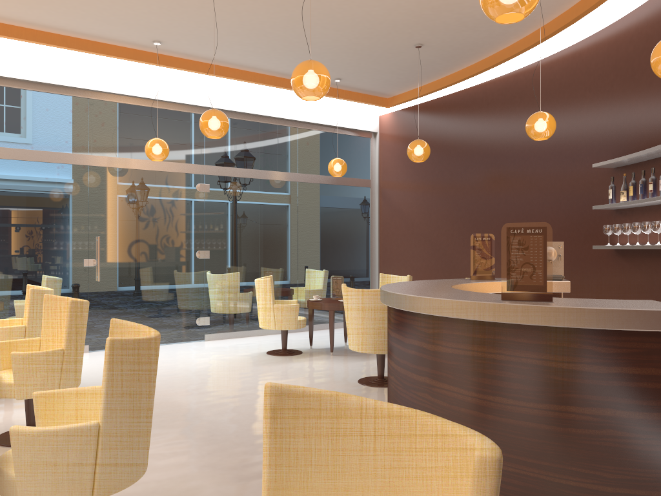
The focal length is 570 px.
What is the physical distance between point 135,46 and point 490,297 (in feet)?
20.1

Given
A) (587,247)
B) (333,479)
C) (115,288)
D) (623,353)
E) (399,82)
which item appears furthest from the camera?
(399,82)

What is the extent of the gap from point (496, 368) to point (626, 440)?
659 mm

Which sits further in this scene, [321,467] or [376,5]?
[376,5]

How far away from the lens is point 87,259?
301 inches

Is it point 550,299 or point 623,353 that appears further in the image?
point 550,299

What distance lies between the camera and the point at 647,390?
2.65 m

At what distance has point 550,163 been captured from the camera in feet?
23.5

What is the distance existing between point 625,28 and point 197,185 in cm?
583

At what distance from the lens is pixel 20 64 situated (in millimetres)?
7129

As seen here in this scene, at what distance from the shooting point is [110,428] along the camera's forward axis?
7.69 ft

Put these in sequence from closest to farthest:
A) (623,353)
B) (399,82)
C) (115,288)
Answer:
(623,353)
(115,288)
(399,82)

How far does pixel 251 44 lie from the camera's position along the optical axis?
24.1 feet

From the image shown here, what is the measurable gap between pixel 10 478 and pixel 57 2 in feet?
17.8

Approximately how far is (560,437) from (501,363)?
44 cm

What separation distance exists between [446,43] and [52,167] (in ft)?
17.4

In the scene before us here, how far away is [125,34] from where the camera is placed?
22.9 ft

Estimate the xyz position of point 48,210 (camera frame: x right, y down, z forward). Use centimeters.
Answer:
(-364, -48, 738)

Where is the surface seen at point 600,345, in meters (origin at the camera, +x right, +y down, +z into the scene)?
(1.28, 0.46, 2.71)

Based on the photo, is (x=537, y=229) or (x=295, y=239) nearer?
(x=537, y=229)

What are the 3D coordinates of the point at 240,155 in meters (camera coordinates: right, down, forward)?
(-1.40, -1.45, 8.93)

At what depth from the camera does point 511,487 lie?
2919mm

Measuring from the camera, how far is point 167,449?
12.9 ft
